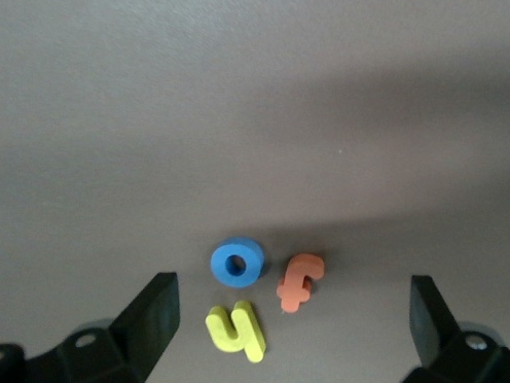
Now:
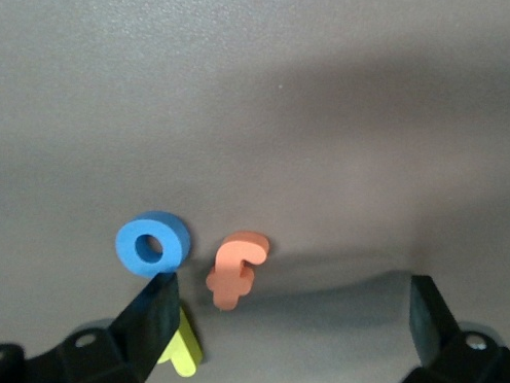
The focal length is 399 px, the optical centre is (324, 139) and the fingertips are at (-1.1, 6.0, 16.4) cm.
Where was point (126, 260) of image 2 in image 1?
[219, 275]
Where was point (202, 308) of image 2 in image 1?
[269, 309]
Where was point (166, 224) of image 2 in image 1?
[247, 247]
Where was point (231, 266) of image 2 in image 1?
[296, 279]
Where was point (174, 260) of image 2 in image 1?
[254, 274]
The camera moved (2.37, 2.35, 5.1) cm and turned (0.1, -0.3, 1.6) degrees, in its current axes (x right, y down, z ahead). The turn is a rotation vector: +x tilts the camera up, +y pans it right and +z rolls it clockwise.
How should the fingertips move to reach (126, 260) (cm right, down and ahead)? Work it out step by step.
Same point in image 1: (219, 275)
Lens distortion: small
Without the rotation = (219, 275) rotated by (-0.1, 0.3, -1.6) degrees = (225, 278)
Parallax in x = 225 - 126 = 99 px
Pixels from centre = 225 - 324 = -99 px
Depth = (focal length * move right - pixels from centre * move ahead) / parallax = (399 * 2.37 - (-99) * 5.1) / 99 = (945.63 - (-504.9)) / 99 = 1450.53 / 99 = 14.7 cm
Right of the camera = (x - centre x) * depth / focal length = (126 - 324) * 14.7 / 399 = -7.3 cm
Down from the camera = (y - centre y) * depth / focal length = (260 - 139) * 14.7 / 399 = 4.5 cm
Offset = (right, down, depth) - fingertips = (-7.3, 4.5, 14.7) - (-1.1, 6.0, 16.4) = (-6.2, -1.5, -1.7) cm
Between the fingers? no
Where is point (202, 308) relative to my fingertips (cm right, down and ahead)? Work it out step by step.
Same point in image 1: (269, 309)
Lens distortion: small
Without the rotation = (269, 309) rotated by (-0.1, 0.3, -1.6) degrees = (276, 311)
Parallax in x = 276 - 202 = 74 px
Pixels from centre = 276 - 324 = -48 px
Depth = (focal length * move right - pixels from centre * move ahead) / parallax = (399 * 2.37 - (-48) * 5.1) / 74 = (945.63 - (-244.8)) / 74 = 1190.43 / 74 = 16.1 cm
Right of the camera = (x - centre x) * depth / focal length = (202 - 324) * 16.1 / 399 = -4.9 cm
Down from the camera = (y - centre y) * depth / focal length = (308 - 139) * 16.1 / 399 = 6.8 cm
Offset = (right, down, depth) - fingertips = (-4.9, 6.8, 16.1) - (-1.1, 6.0, 16.4) = (-3.8, 0.8, -0.3) cm
Between the fingers? maybe
